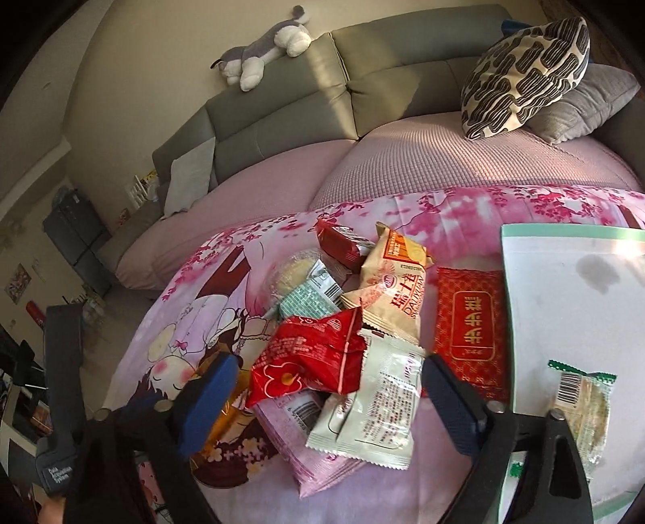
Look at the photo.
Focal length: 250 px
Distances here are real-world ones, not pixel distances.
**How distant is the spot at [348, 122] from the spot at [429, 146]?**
about 53.8 cm

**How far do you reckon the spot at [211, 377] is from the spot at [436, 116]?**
about 79.9 cm

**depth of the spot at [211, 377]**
about 8.4 cm

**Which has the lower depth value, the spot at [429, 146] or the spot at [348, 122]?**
the spot at [429, 146]

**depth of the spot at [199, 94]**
about 102.8 cm

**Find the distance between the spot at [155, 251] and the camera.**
about 85.5 cm

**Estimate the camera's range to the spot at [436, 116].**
about 55.3 cm

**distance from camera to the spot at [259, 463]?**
about 14.8 cm

